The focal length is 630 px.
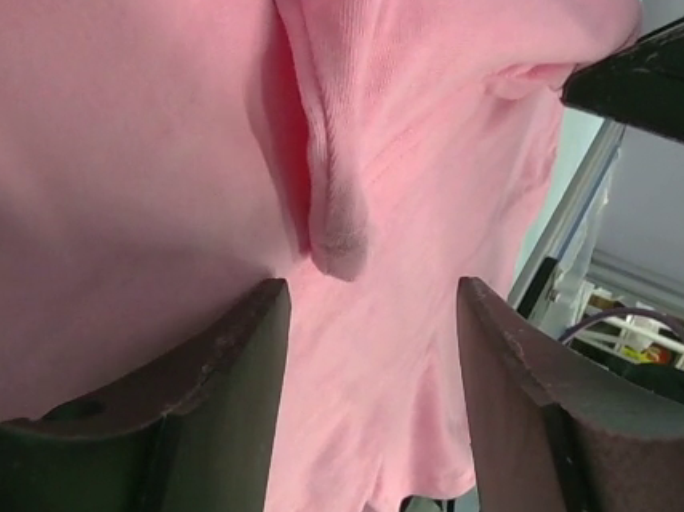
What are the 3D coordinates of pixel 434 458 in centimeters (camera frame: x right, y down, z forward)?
(5.0, 10.8, 33.9)

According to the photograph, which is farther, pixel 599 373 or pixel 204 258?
pixel 204 258

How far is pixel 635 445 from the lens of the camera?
0.048 metres

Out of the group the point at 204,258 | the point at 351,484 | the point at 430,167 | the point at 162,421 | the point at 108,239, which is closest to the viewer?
the point at 162,421

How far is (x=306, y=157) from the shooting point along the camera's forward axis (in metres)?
0.140

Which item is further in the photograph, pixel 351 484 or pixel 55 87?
pixel 351 484

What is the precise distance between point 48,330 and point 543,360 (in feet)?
0.245

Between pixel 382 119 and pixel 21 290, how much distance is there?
0.289ft

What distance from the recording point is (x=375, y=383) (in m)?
0.241

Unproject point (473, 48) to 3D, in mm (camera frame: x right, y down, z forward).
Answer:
(35, -55, 162)

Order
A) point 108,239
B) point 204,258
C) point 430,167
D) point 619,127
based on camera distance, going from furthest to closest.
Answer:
point 619,127
point 430,167
point 204,258
point 108,239

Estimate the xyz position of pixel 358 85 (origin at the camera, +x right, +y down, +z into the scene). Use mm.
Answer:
(3, -34, 122)

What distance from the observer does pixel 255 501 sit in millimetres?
114

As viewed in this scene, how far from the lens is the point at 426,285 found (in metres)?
0.248

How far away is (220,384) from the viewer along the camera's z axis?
0.088 m

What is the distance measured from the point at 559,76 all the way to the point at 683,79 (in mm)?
48

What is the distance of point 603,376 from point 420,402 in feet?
0.736

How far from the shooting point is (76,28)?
3.19 inches

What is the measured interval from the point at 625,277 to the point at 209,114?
0.750 m

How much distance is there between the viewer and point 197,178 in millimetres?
112

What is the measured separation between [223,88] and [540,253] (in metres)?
0.395

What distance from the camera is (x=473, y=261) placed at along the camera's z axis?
11.42 inches
